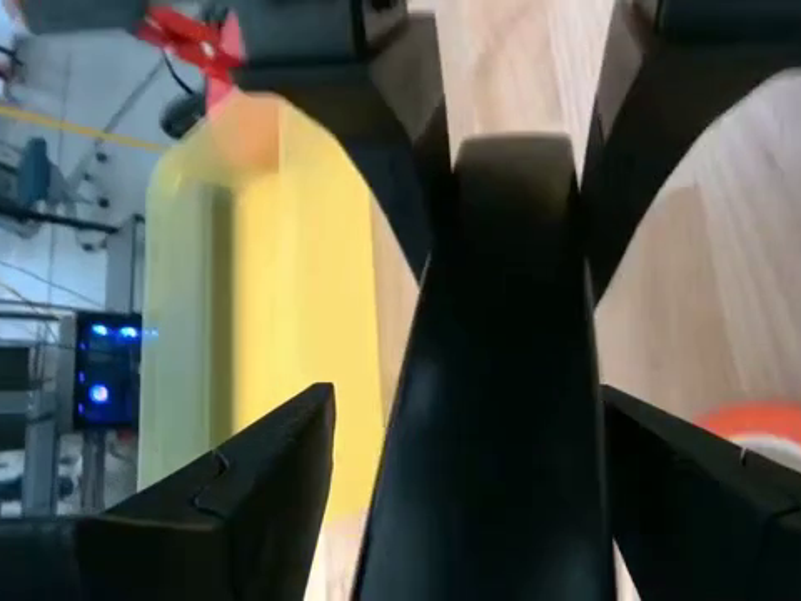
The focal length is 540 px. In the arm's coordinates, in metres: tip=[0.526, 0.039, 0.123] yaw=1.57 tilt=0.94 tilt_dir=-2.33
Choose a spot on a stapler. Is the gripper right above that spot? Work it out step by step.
Stapler: pixel (508, 334)
Spot straight below the gripper: (671, 417)
Error right in the picture ≈ 0.019 m (as if seen from straight overhead; perspective puts the point's pixel left of the landing spot)
Error up in the picture ≈ 0.010 m
Picture right, in the arm's axes = (cos(yaw), sin(yaw)) = (cos(1.57), sin(1.57)) = (0.001, 1.000)
Picture up, in the arm's axes = (-sin(yaw), cos(yaw)) = (-1.000, 0.001)
Move = error right · picture right + error up · picture up = 0.019 · (0.001, 1.000) + 0.010 · (-1.000, 0.001) = (-0.010, 0.019) m
Target = tip + move = (0.526, 0.039) + (-0.010, 0.019) = (0.516, 0.058) m
Distance to move = √((-0.010)² + 0.019²) = 0.021 m
Lined up (within 0.02 m)? 0.021 ≥ 0.02, so no
